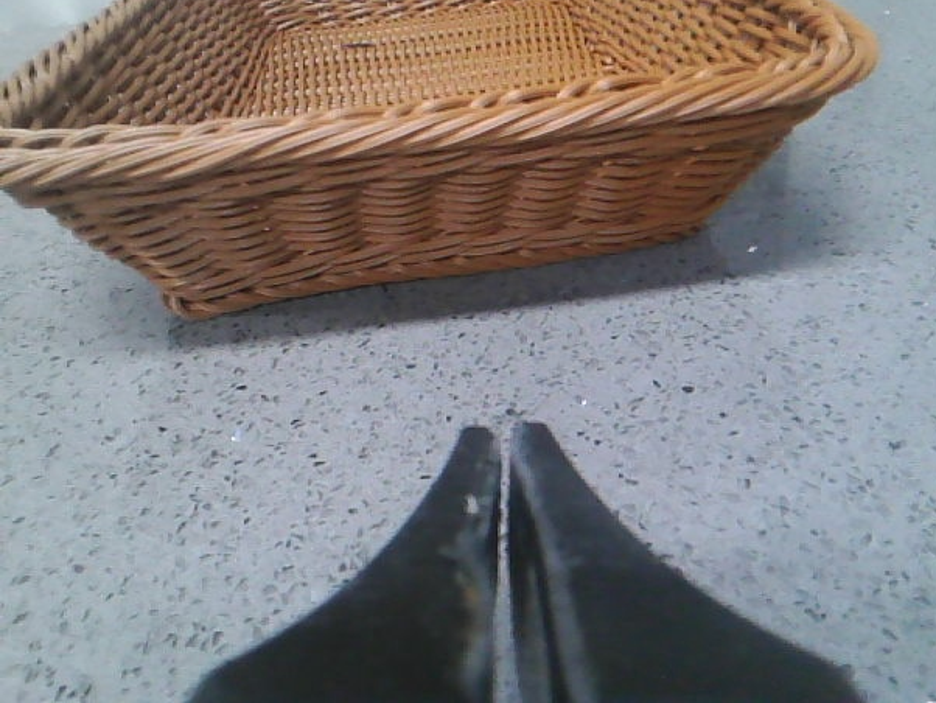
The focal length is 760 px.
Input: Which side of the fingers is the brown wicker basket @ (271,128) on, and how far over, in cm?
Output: Left 5.1 centimetres
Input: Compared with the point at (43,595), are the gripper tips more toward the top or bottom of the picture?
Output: Top
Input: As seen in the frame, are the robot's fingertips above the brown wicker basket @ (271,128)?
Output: No
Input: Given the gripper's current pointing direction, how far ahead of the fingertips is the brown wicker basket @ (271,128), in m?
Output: ~0.084 metres
